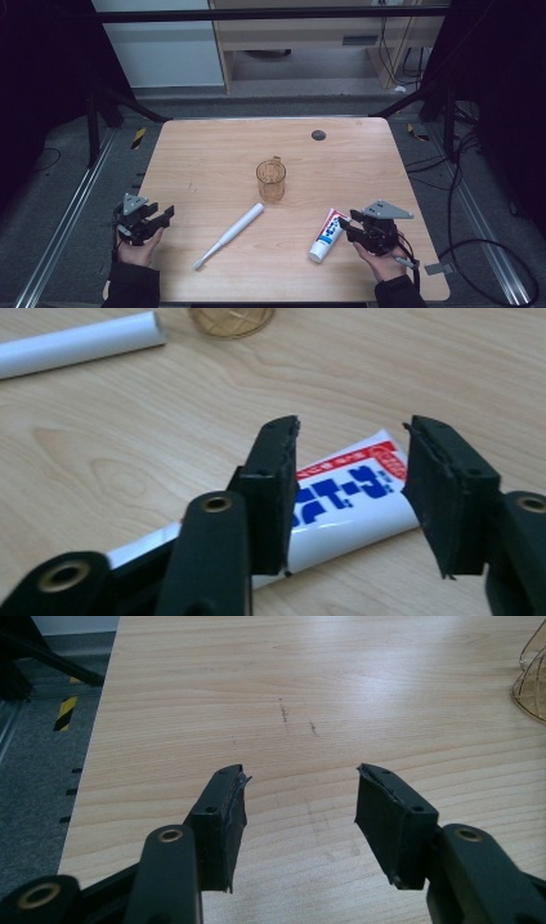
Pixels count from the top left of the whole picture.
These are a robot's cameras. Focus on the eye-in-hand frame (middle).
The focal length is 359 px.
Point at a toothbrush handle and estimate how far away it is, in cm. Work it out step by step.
Position in the image: (66, 346)
Opposite edges: (64, 329), (71, 363)
Size in the image = √((71 - 64)² + (363 - 329)²) = 35 px
Actual size ≈ 2.5 cm
Depth = focal length × actual size / size in the image = 359 × 2.5 / 35 = 25.6 cm
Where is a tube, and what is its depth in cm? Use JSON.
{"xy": [354, 488], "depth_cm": 17.4}
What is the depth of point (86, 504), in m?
0.201
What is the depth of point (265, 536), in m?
0.075
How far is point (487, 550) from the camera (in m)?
0.073
